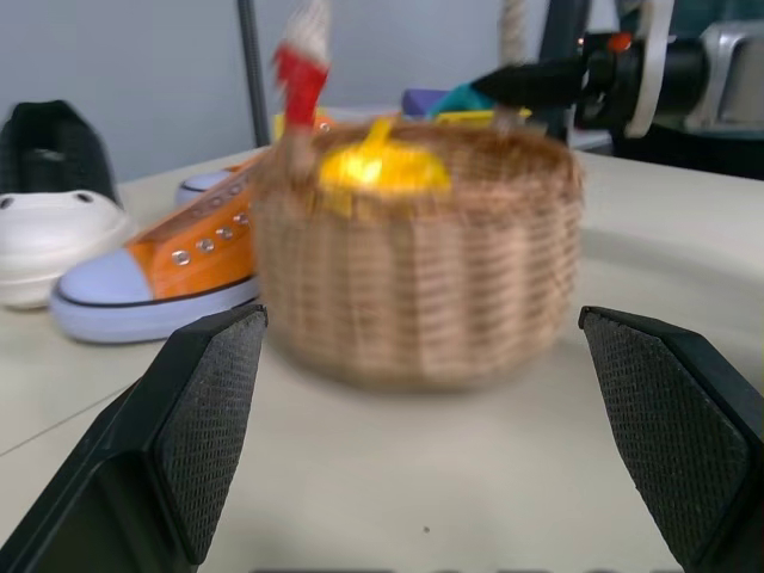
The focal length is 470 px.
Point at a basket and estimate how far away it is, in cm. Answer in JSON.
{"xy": [420, 297], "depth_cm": 20.5}
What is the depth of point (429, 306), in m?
0.207
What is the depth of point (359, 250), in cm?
19.9
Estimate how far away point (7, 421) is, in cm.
24.4
